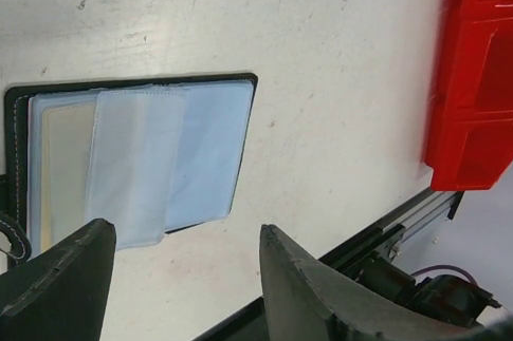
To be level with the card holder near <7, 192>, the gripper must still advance 4.8cm.
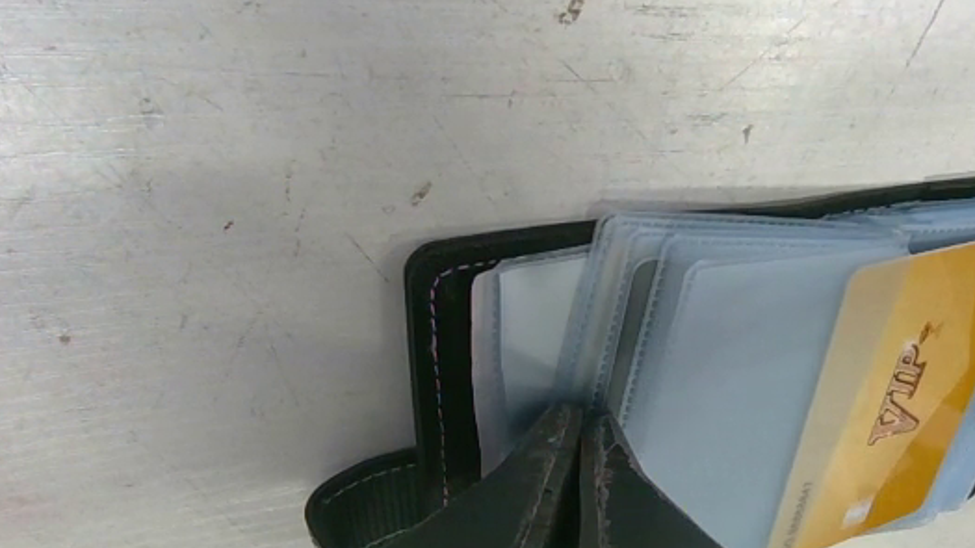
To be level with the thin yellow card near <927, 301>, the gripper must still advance 2.7cm.
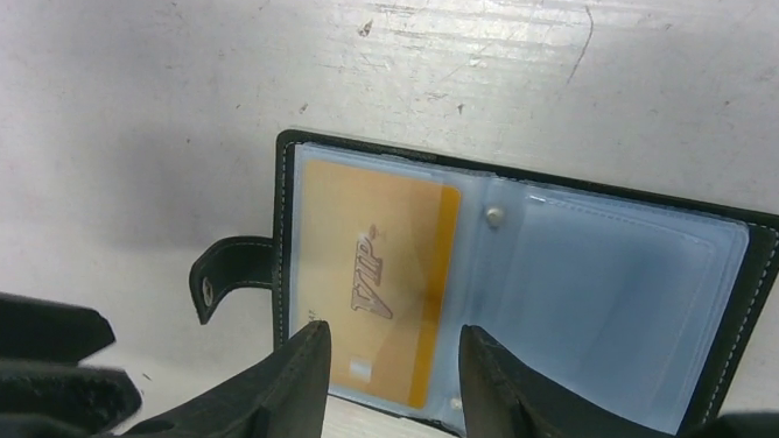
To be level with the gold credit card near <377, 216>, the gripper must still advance 4.0cm.
